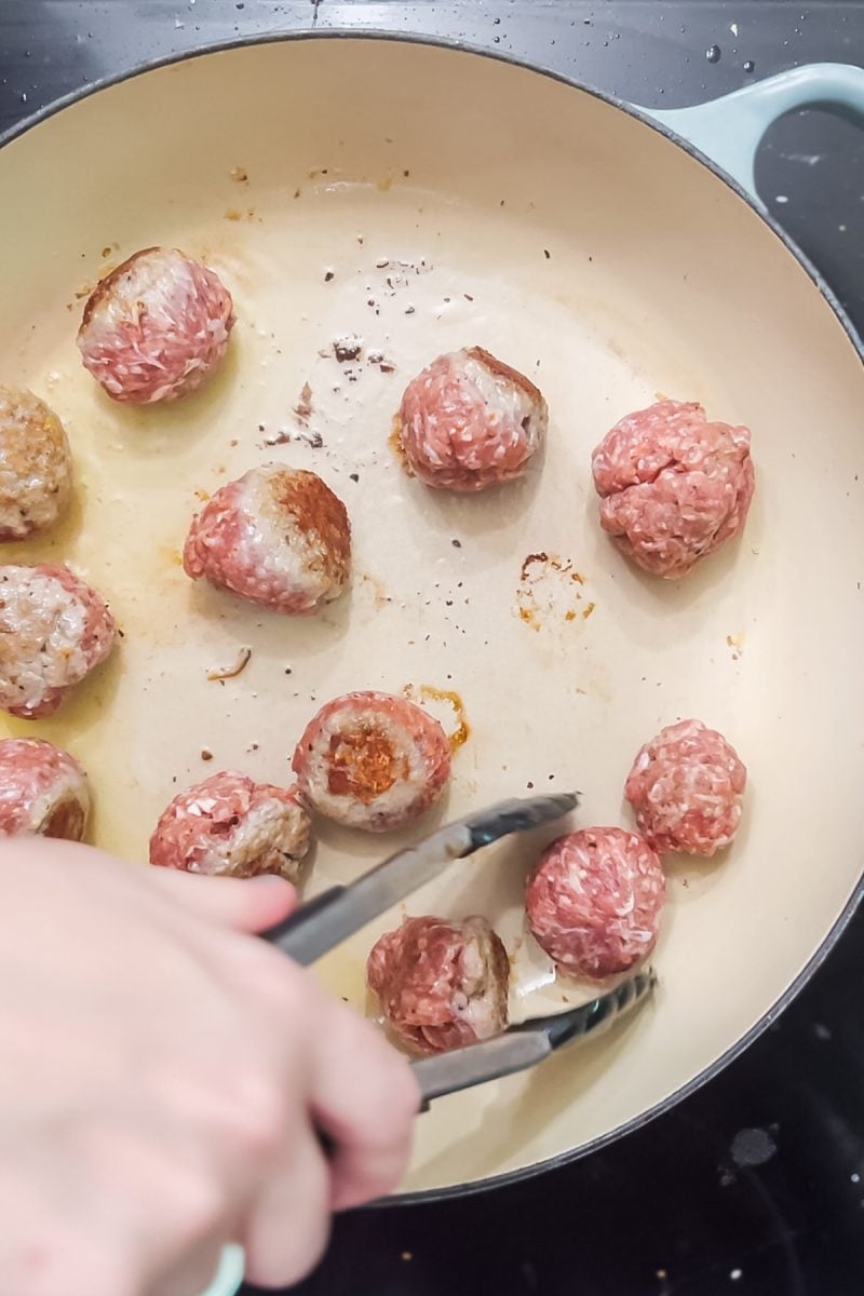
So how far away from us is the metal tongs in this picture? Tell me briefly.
Seen from the camera, the metal tongs lies at a depth of 380 millimetres.
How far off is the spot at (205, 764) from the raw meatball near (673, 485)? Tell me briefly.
distance from the raw meatball near (673, 485) to the spot at (205, 764) is roughly 158 millimetres
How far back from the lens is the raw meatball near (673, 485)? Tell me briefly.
The distance between the lens and the raw meatball near (673, 485) is 434 millimetres.
